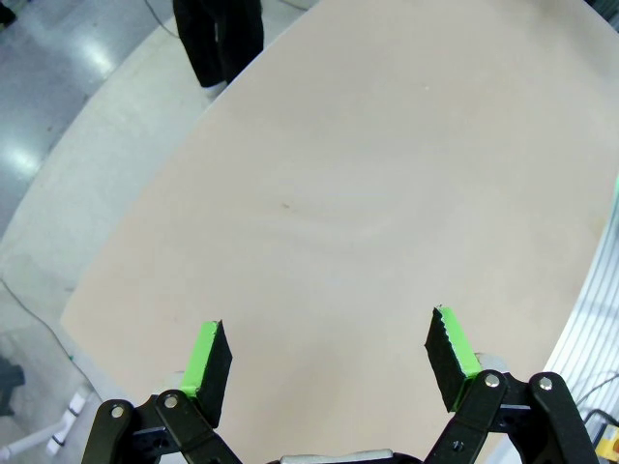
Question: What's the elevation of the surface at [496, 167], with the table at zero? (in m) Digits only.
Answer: 0.000

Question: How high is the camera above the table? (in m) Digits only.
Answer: 0.424

